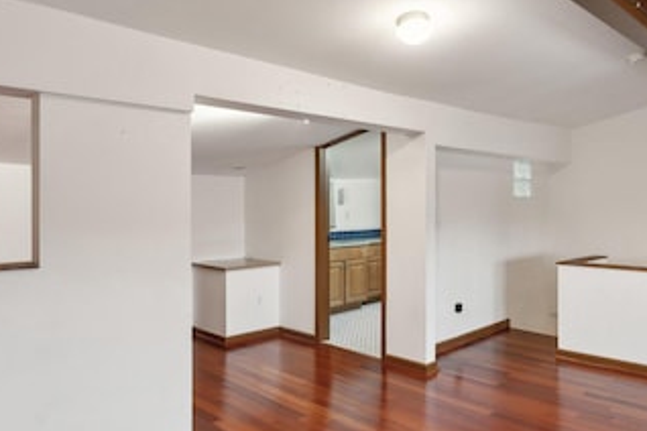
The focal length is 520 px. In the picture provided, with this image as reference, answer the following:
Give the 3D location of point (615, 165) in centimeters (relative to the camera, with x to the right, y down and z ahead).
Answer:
(321, -55, 517)

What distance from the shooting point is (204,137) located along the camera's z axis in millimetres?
4570

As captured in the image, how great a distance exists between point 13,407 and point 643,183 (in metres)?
5.39

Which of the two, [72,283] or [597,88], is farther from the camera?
[597,88]

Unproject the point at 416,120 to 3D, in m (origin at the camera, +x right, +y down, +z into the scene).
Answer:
(0.78, -0.77, 4.09)

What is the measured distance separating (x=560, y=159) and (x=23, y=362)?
4978 millimetres

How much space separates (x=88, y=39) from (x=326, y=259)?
3.19m

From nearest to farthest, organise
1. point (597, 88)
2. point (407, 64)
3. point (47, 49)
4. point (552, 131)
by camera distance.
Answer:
point (47, 49) < point (407, 64) < point (597, 88) < point (552, 131)

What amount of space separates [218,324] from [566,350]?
11.0ft

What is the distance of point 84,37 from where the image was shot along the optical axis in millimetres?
2657

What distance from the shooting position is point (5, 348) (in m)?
2.58

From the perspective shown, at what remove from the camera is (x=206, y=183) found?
6.12m

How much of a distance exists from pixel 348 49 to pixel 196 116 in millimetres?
1469

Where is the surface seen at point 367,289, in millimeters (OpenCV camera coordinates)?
(685, 1022, 7305)

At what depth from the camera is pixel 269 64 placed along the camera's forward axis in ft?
10.7

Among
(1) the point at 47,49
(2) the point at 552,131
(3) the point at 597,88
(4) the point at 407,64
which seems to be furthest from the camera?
(2) the point at 552,131

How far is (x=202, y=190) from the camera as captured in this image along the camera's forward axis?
6070 millimetres

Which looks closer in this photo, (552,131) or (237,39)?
(237,39)

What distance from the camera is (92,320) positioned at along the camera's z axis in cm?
278

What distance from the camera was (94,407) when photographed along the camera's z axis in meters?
2.78

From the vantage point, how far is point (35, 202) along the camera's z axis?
104 inches

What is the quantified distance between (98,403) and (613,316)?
3686 millimetres

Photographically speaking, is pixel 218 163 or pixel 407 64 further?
pixel 218 163
